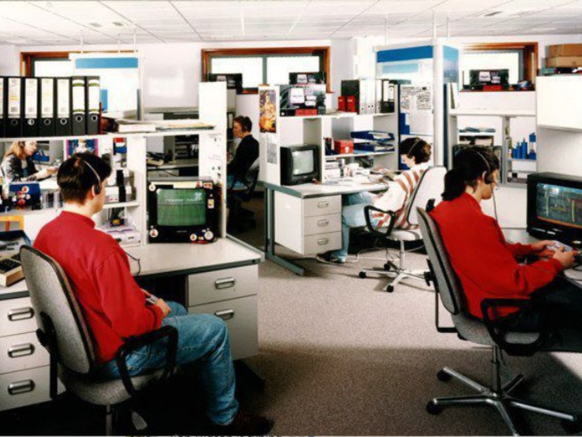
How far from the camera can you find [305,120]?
5439 millimetres

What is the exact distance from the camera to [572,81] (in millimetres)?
3174

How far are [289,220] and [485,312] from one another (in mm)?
2780

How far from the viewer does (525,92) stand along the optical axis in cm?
846

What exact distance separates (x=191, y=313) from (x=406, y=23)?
6367 mm

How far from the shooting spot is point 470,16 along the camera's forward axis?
768 centimetres

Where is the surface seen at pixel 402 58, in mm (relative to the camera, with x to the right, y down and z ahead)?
(1139, -1636, 6427)

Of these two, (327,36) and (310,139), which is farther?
(327,36)

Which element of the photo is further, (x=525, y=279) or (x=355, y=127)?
(x=355, y=127)

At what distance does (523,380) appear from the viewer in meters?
3.09

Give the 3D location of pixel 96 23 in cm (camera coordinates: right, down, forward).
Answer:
(-233, -234, 751)

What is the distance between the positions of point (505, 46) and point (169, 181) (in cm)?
867

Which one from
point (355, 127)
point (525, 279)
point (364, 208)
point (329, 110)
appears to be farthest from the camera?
point (355, 127)

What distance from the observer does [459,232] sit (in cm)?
253

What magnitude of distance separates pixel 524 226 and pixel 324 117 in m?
2.33

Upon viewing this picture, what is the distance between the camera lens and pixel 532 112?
12.6 feet

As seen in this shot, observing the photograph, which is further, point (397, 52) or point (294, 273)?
point (397, 52)

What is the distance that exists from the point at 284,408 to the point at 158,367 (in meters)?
0.80

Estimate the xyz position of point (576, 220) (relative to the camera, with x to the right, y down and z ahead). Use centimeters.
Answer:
(138, 1, 305)

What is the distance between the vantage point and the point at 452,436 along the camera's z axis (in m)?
2.60

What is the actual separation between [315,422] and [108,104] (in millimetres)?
3888

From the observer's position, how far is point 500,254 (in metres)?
2.48

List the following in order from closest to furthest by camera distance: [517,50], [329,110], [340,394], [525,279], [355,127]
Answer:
[525,279], [340,394], [329,110], [355,127], [517,50]
